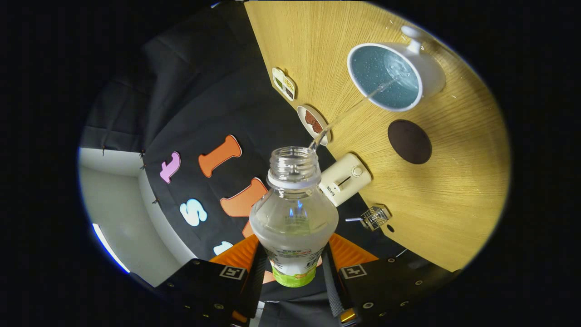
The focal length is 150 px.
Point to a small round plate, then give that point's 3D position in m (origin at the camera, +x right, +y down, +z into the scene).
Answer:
[312,121], at (0.069, -0.211, 0.548)

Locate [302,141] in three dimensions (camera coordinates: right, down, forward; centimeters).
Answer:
(3.6, -15.7, 71.8)

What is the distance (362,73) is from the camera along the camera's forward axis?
0.121m

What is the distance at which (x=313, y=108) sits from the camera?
19.05 inches

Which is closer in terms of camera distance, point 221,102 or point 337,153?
point 337,153

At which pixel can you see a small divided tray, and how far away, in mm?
(284, 83), 482 mm

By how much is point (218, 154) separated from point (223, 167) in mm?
93

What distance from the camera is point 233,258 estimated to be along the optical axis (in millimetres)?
85

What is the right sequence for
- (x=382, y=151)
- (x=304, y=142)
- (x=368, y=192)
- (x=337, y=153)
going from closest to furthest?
1. (x=382, y=151)
2. (x=368, y=192)
3. (x=337, y=153)
4. (x=304, y=142)

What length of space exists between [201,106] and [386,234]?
56.32 inches

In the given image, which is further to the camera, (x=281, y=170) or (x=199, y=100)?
(x=199, y=100)

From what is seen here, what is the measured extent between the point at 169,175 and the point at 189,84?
75.0 cm

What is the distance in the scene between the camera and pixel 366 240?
0.662 metres

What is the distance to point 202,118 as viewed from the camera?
778 mm

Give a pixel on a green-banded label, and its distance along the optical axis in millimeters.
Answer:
(295, 279), 121 millimeters

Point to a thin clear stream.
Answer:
(354, 106)

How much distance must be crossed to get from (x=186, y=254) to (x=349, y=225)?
127.0 centimetres

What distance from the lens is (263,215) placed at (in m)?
0.089

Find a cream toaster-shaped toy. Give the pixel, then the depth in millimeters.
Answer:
[345, 178], 404 millimeters

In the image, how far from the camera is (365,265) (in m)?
0.067

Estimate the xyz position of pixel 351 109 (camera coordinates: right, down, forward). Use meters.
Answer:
(0.135, -0.164, 0.309)

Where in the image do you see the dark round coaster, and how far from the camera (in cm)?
(409, 141), 21.1 cm

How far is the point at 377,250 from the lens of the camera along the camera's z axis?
0.648 metres
